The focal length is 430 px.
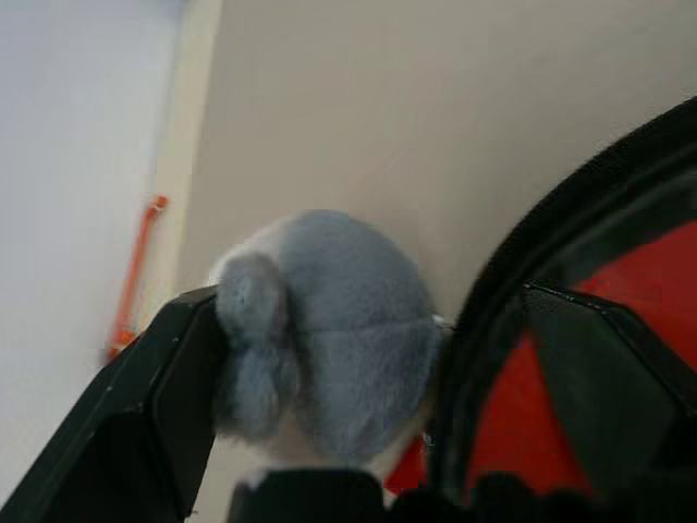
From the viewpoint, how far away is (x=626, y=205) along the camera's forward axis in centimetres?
9.3

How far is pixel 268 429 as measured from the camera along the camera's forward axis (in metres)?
0.082

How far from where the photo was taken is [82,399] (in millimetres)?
60

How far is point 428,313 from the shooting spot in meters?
0.113

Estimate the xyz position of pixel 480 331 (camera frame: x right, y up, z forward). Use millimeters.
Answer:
(35, -18, 112)

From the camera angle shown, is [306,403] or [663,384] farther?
[306,403]

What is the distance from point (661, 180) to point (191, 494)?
0.351ft

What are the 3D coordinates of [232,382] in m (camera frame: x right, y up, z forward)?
(-0.021, -0.022, 0.079)

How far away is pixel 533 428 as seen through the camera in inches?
3.81

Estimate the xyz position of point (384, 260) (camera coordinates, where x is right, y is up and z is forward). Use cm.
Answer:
(0.9, 0.1, 10.3)

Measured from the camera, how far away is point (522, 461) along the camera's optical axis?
3.81 inches

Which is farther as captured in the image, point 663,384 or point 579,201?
point 579,201

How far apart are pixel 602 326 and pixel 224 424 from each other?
0.069 metres

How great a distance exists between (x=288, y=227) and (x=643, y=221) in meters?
0.079

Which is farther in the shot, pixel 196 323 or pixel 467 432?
pixel 467 432

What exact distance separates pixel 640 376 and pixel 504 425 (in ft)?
0.150

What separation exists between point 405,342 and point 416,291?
0.013 metres

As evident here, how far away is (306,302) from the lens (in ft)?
0.299

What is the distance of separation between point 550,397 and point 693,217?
0.046m

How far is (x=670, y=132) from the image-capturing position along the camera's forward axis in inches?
3.42

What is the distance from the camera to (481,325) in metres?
0.113
